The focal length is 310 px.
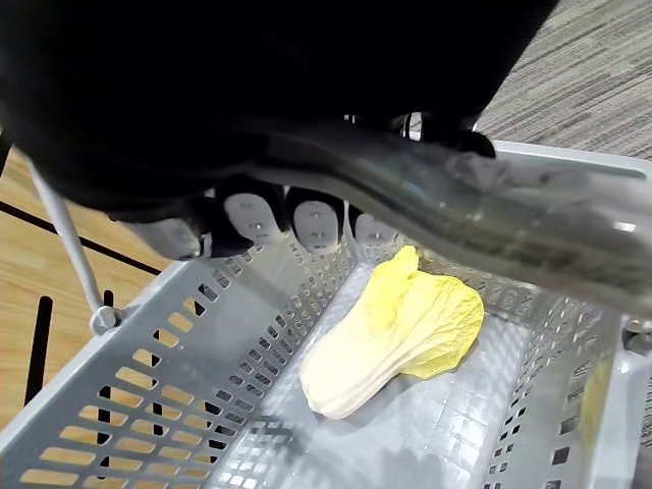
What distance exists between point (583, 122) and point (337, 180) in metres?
1.00

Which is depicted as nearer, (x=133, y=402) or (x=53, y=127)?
(x=53, y=127)

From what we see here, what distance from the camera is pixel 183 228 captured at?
8.5 cm

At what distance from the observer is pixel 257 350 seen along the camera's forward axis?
0.979 ft

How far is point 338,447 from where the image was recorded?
0.954 feet

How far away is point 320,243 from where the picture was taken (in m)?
0.10

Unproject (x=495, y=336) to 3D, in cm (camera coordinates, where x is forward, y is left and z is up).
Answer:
(30.4, -17.5, -7.9)

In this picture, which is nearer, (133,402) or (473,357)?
(133,402)

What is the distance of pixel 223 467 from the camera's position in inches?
11.77

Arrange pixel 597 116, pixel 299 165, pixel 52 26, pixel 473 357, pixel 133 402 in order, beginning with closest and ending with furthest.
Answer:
pixel 52 26 < pixel 299 165 < pixel 133 402 < pixel 473 357 < pixel 597 116

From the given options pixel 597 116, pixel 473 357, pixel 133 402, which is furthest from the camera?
pixel 597 116

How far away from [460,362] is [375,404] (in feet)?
0.31

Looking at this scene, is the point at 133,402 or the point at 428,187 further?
the point at 133,402

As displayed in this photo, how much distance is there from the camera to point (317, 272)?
336mm

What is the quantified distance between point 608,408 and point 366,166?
0.419 feet

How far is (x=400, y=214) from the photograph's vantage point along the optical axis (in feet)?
0.21

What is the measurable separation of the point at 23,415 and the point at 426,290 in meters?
0.29

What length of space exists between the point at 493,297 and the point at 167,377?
29.2 cm

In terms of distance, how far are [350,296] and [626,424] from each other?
0.947 ft

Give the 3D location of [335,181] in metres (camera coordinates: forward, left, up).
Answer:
(0.066, -0.004, 0.016)

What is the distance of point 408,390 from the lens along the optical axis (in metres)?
0.30

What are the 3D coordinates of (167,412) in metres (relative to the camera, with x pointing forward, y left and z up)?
(0.233, 0.114, -0.118)

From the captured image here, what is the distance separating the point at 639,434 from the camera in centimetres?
10.2
